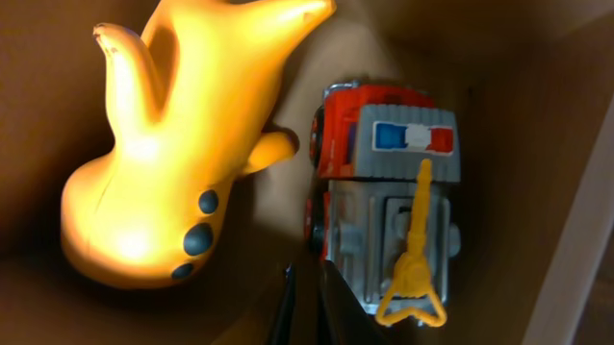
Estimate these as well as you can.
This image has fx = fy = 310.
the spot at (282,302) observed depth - 71 millimeters
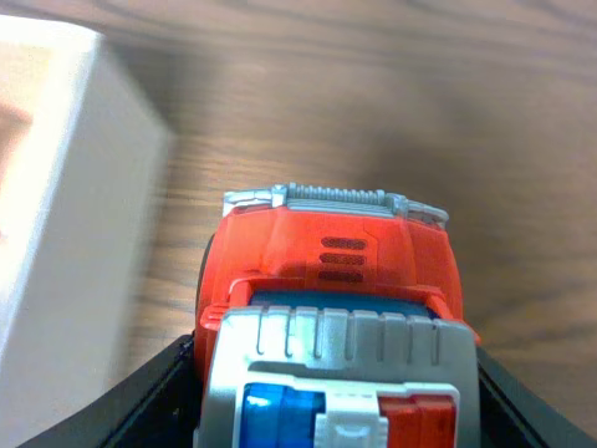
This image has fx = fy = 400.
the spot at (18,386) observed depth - 158 millimeters
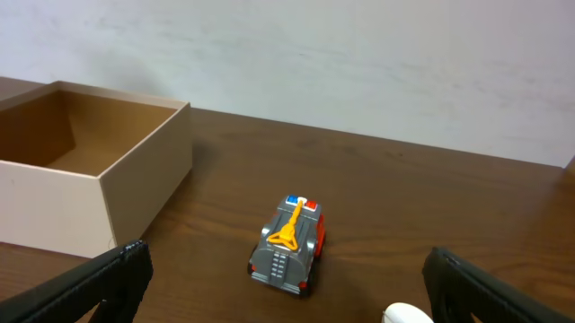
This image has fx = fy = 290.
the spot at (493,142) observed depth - 578 millimeters
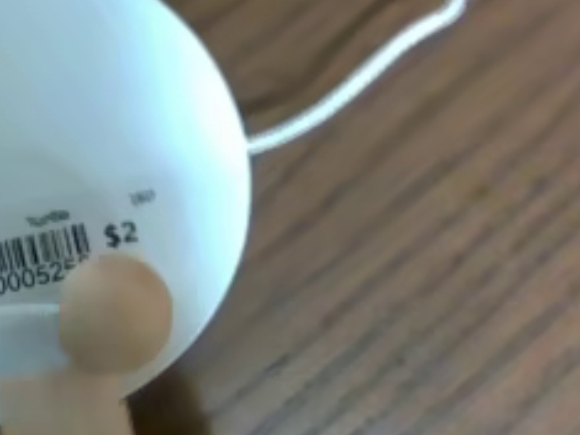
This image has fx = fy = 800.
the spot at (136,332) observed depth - 83 millimeters
